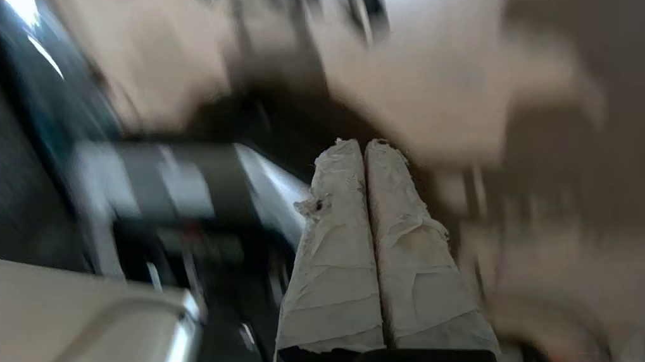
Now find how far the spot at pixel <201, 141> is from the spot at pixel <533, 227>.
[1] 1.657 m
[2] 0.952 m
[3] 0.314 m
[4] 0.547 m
[4]
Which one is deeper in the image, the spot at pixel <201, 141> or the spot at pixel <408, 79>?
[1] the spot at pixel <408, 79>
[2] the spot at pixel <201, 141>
[1]
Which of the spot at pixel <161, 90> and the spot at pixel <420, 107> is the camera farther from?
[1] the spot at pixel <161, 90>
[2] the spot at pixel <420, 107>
[1]
